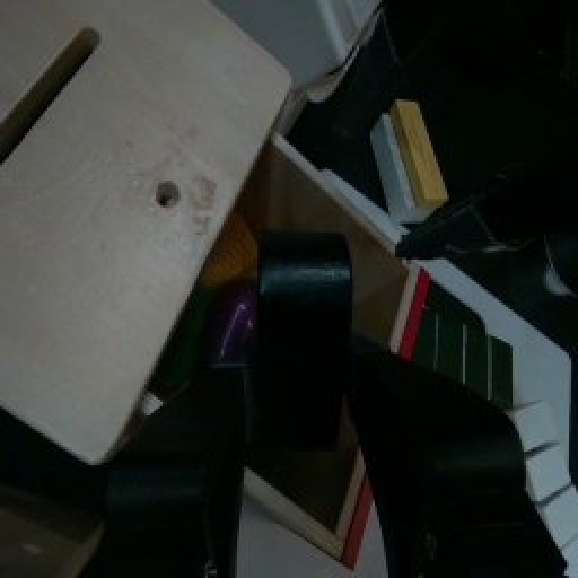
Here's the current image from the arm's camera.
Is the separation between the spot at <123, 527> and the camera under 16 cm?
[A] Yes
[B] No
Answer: [A] Yes
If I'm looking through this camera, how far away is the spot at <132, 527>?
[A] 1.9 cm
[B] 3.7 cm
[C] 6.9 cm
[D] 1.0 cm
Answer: [C] 6.9 cm
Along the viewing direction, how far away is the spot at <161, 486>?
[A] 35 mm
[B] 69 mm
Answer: [B] 69 mm
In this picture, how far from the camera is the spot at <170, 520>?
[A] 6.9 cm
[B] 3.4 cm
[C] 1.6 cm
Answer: [A] 6.9 cm
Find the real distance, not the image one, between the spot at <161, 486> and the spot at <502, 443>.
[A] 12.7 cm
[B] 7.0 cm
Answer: [B] 7.0 cm
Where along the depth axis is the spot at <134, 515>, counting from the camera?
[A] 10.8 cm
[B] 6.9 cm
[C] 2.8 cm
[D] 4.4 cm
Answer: [B] 6.9 cm
